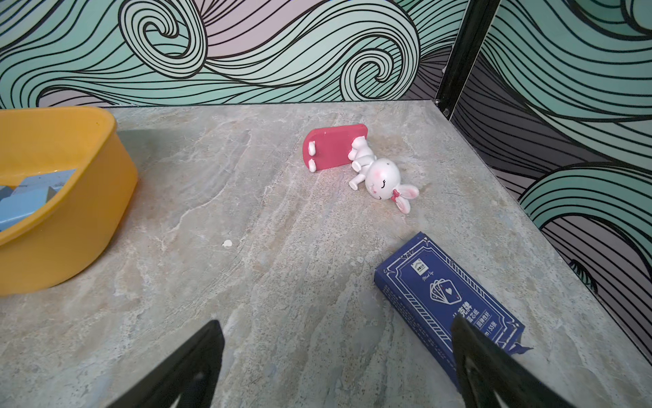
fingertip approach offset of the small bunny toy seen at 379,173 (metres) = 0.17
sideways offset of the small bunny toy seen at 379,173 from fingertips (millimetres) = 49 right
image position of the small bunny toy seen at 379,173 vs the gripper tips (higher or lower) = higher
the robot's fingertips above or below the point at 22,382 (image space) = above
